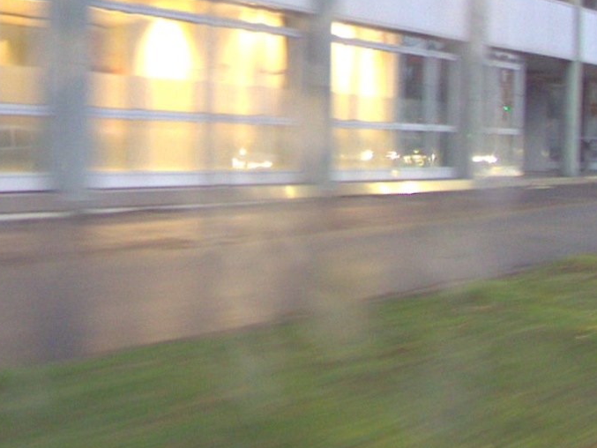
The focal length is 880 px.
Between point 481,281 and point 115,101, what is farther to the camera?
point 115,101

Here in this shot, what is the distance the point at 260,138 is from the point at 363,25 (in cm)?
341

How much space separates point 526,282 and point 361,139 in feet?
29.4

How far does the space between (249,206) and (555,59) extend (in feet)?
47.4

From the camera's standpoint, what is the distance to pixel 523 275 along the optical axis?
8051 millimetres

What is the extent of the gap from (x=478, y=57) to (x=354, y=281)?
13.6 metres

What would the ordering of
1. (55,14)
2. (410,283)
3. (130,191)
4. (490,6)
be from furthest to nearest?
1. (490,6)
2. (130,191)
3. (55,14)
4. (410,283)

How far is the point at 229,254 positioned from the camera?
819 centimetres

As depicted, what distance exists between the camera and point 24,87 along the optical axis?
412 inches

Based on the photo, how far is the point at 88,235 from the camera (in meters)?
9.06

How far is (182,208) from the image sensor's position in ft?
38.7

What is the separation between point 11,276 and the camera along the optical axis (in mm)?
6548

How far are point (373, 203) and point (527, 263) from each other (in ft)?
17.9

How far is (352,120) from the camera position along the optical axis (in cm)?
1629

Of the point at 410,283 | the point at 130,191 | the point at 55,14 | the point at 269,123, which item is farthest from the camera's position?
the point at 269,123

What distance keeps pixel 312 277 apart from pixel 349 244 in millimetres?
2035

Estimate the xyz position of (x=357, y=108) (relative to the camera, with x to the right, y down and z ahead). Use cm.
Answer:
(102, -201, 1641)

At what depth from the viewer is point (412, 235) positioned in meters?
10.5

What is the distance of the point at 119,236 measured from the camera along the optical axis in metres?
9.00

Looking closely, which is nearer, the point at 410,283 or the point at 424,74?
the point at 410,283

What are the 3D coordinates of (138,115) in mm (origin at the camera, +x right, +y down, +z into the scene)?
(-2203, -1439, 12103)

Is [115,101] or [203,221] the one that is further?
[115,101]

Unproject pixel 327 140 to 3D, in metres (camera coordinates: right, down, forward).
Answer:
(0.45, -1.34, 15.03)
